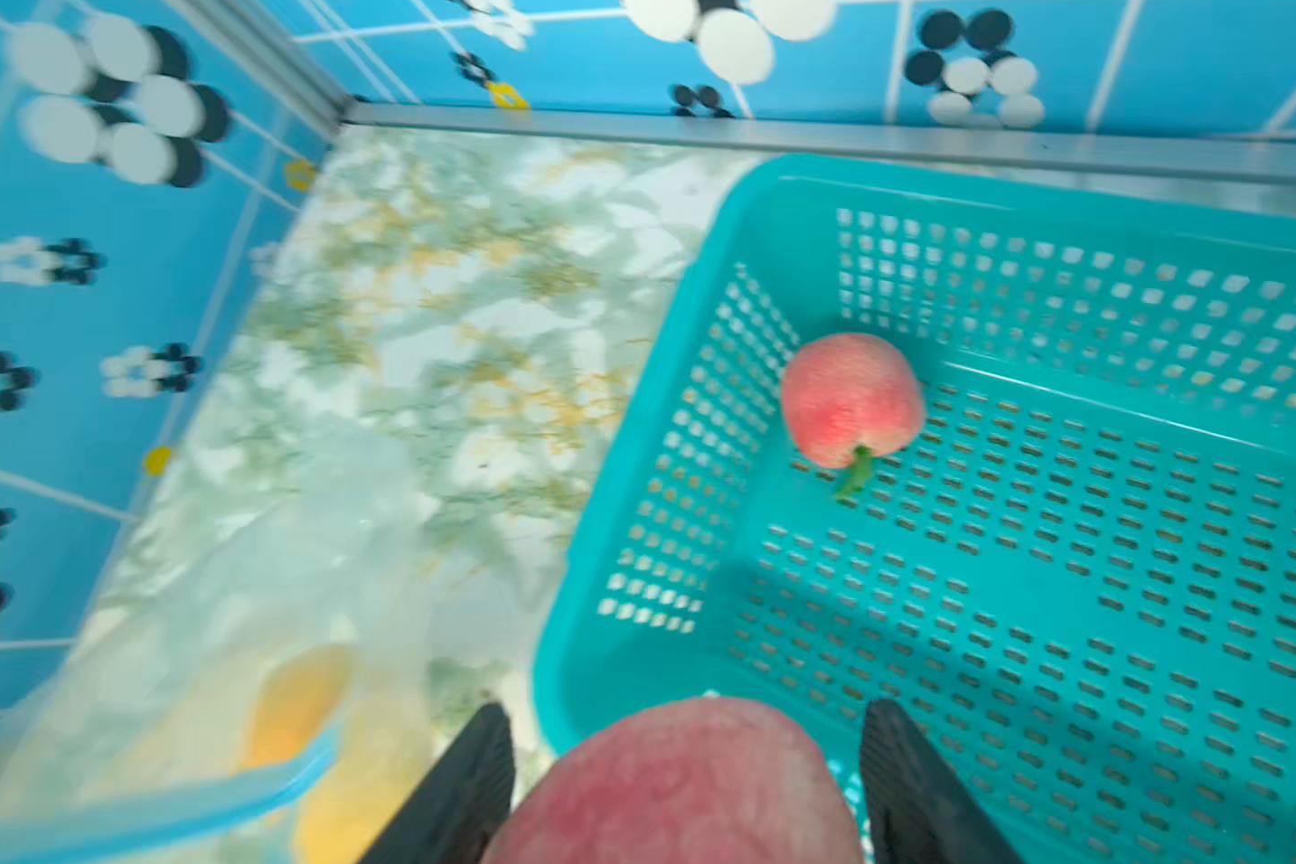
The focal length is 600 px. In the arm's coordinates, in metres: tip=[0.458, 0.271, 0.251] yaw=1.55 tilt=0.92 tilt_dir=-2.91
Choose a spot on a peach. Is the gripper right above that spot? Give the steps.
Peach: pixel (677, 818)
Spot straight below the gripper: (671, 737)
Gap right in the image ~ 0.010 m
Gap up in the image ~ -0.005 m
Image right, in the arm's axes = (cos(yaw), sin(yaw)) = (cos(1.55), sin(1.55)) = (0.021, 1.000)
Image up, in the arm's axes = (-sin(yaw), cos(yaw)) = (-1.000, 0.021)
Move = gap right * image right + gap up * image up = 0.010 * (0.021, 1.000) + (-0.005) * (-1.000, 0.021) = (0.005, 0.010) m
Goal = tip + move = (0.458, 0.271) + (0.005, 0.010) = (0.463, 0.281) m
Distance to move = sqrt(0.005**2 + 0.010**2) = 0.011 m
Lined up (within 0.02 m)? 0.011 < 0.02, so yes
